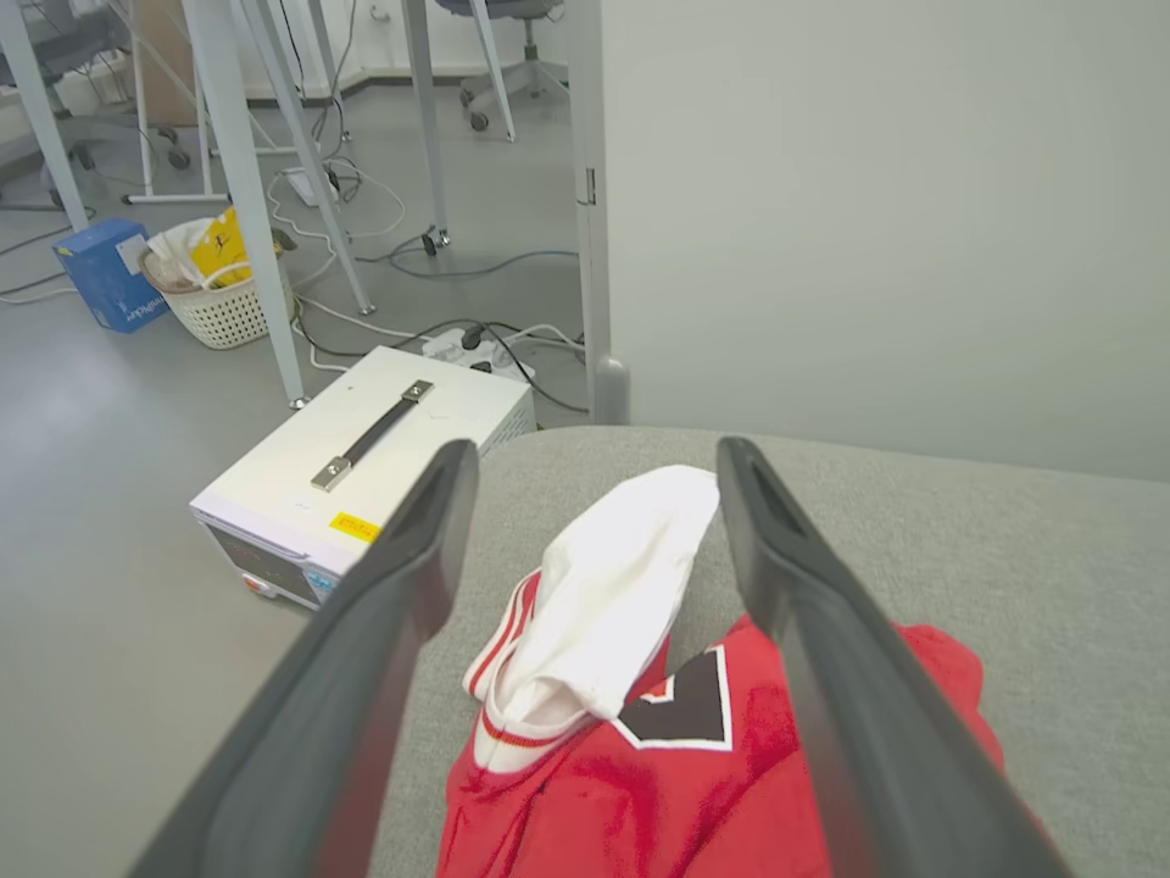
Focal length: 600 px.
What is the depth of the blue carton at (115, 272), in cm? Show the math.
True span ~ 21.9 cm
Endpoints: (92, 226), (142, 325)
Apparent span = sqrt((142 - 92)**2 + (325 - 226)**2) = 111 px
Depth = focal length * true span / apparent span = 600 * 21.9 / 111 = 118.4 cm
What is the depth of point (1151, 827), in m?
0.211
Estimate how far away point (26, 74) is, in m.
1.081
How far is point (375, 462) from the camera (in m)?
0.692
